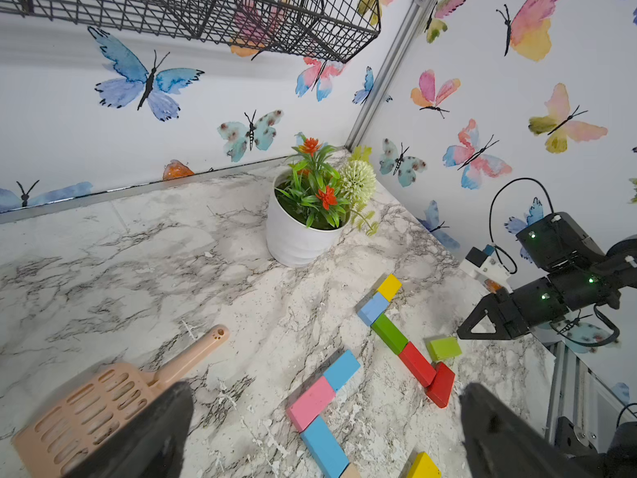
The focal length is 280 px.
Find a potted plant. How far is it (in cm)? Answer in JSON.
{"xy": [319, 198], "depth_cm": 37.4}
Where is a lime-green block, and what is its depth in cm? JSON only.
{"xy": [382, 326], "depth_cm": 45.9}
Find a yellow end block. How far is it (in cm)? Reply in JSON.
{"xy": [390, 285], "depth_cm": 52.3}
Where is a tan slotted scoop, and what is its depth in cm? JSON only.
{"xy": [98, 408], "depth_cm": 25.8}
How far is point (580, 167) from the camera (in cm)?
55.7
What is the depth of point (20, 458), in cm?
23.6
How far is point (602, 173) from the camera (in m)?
0.538
